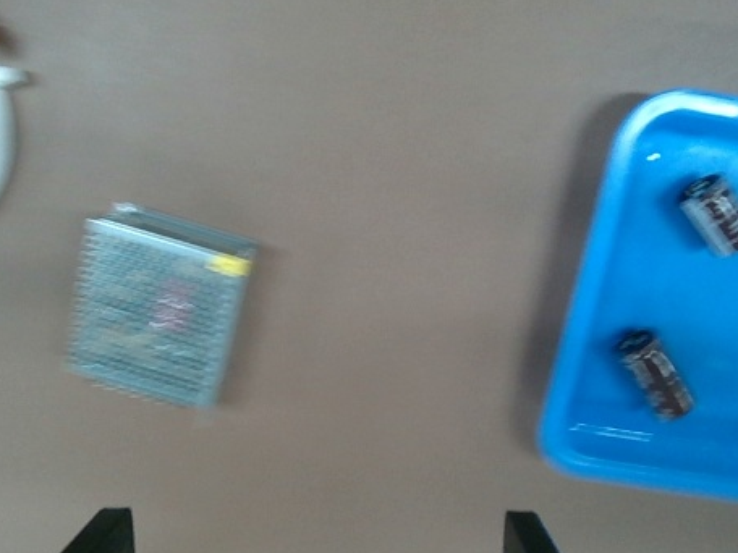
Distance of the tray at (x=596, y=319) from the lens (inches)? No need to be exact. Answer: Somewhere near 17 in.
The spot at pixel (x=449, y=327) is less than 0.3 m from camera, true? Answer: No.
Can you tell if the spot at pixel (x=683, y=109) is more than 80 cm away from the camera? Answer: No.
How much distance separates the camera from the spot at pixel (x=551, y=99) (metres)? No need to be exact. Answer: I'd say 0.41 m.
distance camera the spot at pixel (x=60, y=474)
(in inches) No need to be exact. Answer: 19 in.
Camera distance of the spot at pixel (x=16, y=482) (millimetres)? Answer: That's 485 mm.
